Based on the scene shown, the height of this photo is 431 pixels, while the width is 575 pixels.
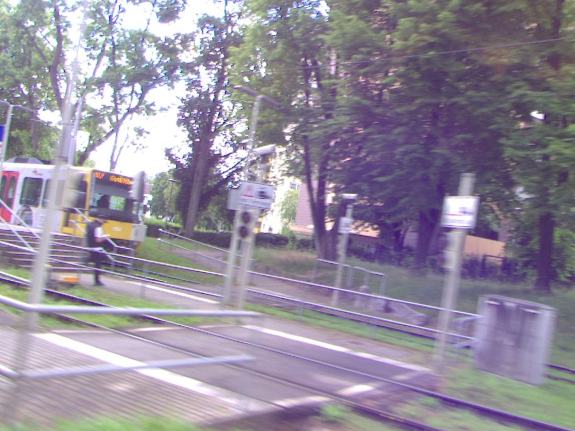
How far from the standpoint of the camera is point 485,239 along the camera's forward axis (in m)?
32.3

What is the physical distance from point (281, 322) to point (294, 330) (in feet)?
3.31

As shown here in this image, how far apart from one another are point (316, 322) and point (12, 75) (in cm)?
3218

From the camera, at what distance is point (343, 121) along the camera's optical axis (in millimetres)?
18907

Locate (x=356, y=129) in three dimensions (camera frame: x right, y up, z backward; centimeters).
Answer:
(247, 291, -1958)

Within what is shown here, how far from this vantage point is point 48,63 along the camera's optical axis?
36.8 meters

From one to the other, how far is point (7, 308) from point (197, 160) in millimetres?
31223

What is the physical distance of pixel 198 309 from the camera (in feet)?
43.4

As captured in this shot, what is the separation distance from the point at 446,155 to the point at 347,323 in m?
6.39

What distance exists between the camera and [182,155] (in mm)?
41107

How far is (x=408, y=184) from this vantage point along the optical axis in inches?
740

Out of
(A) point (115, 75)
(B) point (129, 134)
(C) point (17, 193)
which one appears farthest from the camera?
(B) point (129, 134)

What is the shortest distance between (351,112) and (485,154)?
4.57m

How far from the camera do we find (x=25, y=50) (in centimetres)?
4126

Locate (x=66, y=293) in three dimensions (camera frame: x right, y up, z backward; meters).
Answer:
(-5.22, -1.82, -14.28)

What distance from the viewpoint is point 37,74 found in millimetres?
37796

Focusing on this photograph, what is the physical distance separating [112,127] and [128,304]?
29.9 meters

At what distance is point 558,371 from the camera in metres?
10.9

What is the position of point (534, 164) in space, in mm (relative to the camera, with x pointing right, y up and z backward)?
(7485, 1514, -15997)

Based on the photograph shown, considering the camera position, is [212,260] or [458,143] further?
[212,260]

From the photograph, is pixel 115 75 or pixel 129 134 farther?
pixel 129 134

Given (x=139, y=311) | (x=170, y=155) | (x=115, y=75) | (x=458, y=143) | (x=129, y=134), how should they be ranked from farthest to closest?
(x=170, y=155) → (x=129, y=134) → (x=115, y=75) → (x=458, y=143) → (x=139, y=311)
